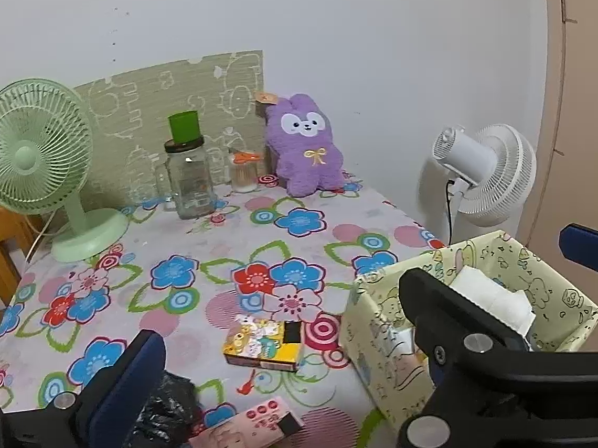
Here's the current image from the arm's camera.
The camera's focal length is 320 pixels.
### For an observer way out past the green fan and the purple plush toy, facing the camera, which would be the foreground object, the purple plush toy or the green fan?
the purple plush toy

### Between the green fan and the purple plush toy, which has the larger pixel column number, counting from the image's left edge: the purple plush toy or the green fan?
the purple plush toy

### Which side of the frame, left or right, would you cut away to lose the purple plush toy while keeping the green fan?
right

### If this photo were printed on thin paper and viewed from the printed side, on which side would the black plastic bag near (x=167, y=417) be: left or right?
left

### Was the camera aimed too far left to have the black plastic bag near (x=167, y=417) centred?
no

